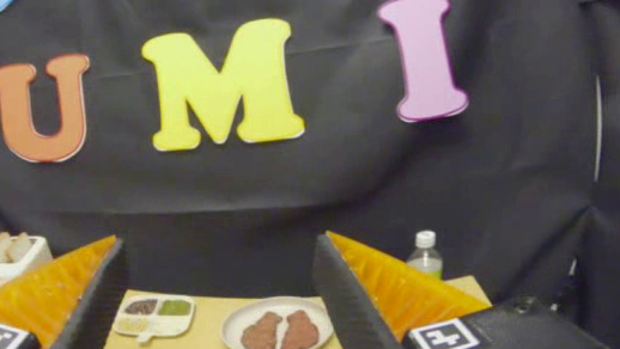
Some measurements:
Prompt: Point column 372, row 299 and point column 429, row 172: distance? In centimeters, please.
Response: 80.7 cm.

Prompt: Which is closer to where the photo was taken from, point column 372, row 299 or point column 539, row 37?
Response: Point column 372, row 299.

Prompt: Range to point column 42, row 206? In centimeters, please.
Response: 86.7 cm.

